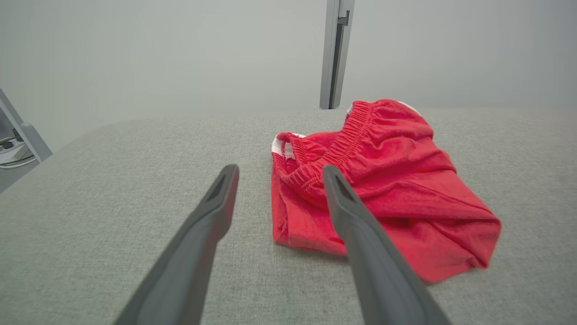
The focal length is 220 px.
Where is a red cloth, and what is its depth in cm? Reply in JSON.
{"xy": [441, 227], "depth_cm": 15.7}
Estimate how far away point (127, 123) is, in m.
0.409
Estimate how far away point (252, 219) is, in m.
0.197
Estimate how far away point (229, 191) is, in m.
0.085
